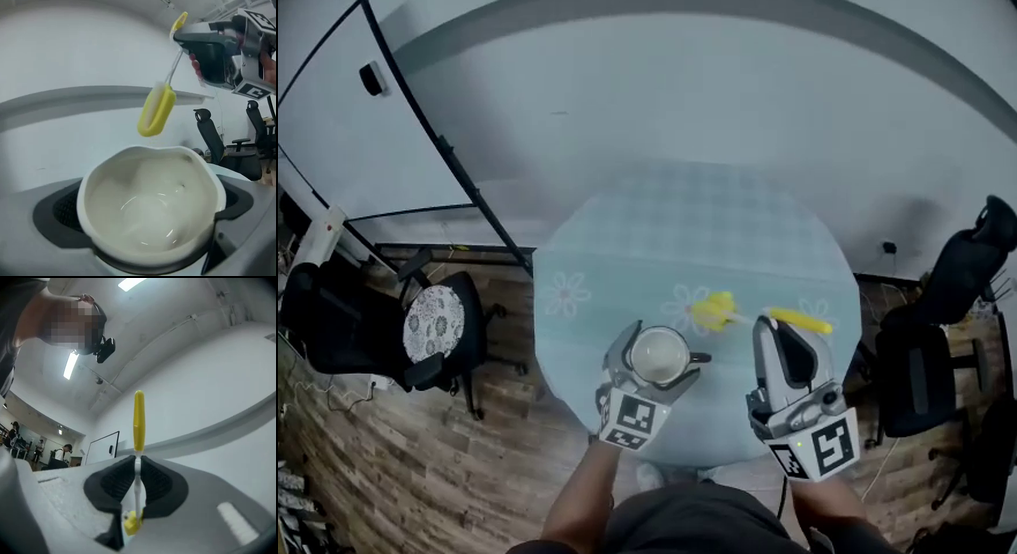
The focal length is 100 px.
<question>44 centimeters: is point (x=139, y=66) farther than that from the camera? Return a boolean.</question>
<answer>True</answer>
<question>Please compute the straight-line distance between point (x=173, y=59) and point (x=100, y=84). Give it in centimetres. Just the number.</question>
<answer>147.3</answer>
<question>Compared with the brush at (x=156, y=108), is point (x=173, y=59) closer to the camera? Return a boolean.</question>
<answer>False</answer>
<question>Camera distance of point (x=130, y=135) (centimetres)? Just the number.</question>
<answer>103.1</answer>
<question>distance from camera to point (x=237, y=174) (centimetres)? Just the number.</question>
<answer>34.3</answer>
